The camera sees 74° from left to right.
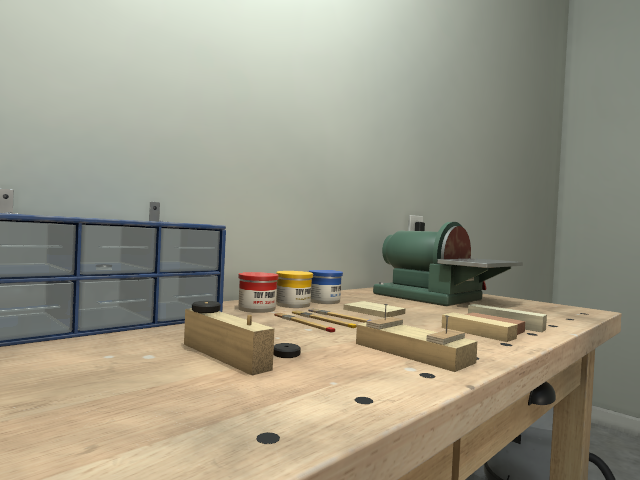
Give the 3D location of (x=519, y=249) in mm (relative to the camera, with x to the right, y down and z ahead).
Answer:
(1057, 50, 2236)

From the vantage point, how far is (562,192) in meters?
2.646

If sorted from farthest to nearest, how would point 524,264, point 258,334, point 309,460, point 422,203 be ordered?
point 524,264
point 422,203
point 258,334
point 309,460

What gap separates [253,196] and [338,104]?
15.82 inches

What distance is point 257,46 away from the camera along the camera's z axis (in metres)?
0.995

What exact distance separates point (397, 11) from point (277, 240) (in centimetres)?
88.7

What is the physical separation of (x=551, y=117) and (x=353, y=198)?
6.156ft

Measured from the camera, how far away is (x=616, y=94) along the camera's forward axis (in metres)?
2.458

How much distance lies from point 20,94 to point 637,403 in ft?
9.961

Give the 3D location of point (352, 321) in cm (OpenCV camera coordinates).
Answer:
(6.1, 15.4, 79.8)

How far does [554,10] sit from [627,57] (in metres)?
0.495

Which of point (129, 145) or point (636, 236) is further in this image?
point (636, 236)

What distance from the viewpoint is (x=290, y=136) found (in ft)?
3.541

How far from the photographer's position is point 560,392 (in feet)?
2.969

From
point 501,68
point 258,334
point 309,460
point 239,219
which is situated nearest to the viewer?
point 309,460

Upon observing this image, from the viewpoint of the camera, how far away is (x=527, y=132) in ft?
7.354

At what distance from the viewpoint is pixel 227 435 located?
1.100 ft

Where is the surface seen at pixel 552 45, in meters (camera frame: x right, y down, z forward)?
(1.355, -1.133, 2.459)

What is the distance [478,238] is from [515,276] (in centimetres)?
50.2

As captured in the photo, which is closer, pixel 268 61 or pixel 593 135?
pixel 268 61

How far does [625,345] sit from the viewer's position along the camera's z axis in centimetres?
240.1

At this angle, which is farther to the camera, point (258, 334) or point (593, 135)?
point (593, 135)

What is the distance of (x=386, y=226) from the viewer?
138.9cm
